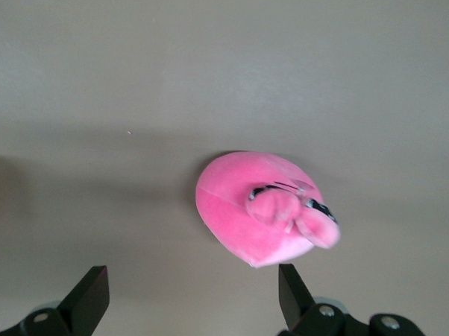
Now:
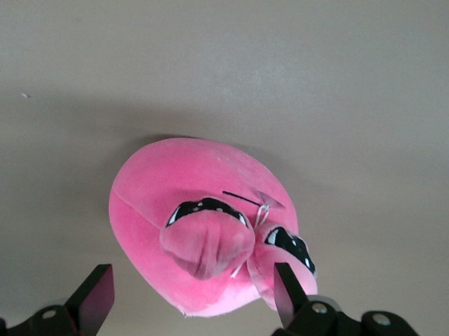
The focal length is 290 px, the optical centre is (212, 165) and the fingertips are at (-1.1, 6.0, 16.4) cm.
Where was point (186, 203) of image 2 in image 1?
[257, 188]
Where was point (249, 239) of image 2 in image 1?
[297, 204]
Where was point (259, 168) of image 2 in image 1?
[293, 167]
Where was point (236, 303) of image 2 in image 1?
[290, 251]
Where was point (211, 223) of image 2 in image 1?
[276, 196]
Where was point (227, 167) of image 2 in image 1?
[274, 167]
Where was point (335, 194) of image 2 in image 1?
[349, 183]
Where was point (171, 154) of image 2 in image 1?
[237, 162]
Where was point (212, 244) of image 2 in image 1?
[279, 205]
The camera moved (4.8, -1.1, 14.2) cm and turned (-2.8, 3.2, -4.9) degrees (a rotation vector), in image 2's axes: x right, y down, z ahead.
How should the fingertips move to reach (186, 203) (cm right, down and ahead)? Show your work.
In image 1: (257, 188)
Lens distortion: small
With the camera's turn undone = (257, 188) rotated by (2.8, -3.2, 4.9) degrees = (239, 177)
Shift in x = 239 - 186 = 53 px
Pixels from centre = 239 - 212 = 27 px
Depth = (focal length * move right - pixels from centre * move ahead) / shift = (290 * 4.8 - 27 * 14.2) / 53 = (1392 - 383.4) / 53 = 1008.6 / 53 = 19.0 cm
Right of the camera = (x - centre x) * depth / focal length = (186 - 212) * 19.0 / 290 = -1.7 cm
Down from the camera = (y - centre y) * depth / focal length = (203 - 165) * 19.0 / 290 = 2.5 cm
Offset = (right, down, depth) - fingertips = (-1.7, 2.5, 19.0) - (-1.1, 6.0, 16.4) = (-0.6, -3.5, 2.6) cm
Between the fingers? no
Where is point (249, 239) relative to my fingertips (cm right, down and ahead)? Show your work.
In image 1: (297, 204)
Lens distortion: small
With the camera's turn undone = (297, 204) rotated by (2.8, -3.2, 4.9) degrees = (276, 195)
Shift in y = 195 - 239 = -44 px
Pixels from centre = 195 - 165 = 30 px
Depth = (focal length * move down - pixels from centre * move ahead) / shift = (290 * (-1.1) - 30 * 14.2) / (-44) = (-319 - 426) / (-44) = -745 / (-44) = 16.9 cm
Right of the camera = (x - centre x) * depth / focal length = (249 - 212) * 16.9 / 290 = 2.2 cm
Down from the camera = (y - centre y) * depth / focal length = (239 - 165) * 16.9 / 290 = 4.3 cm
Offset = (right, down, depth) - fingertips = (2.2, 4.3, 16.9) - (-1.1, 6.0, 16.4) = (3.3, -1.7, 0.5) cm
Between the fingers? maybe
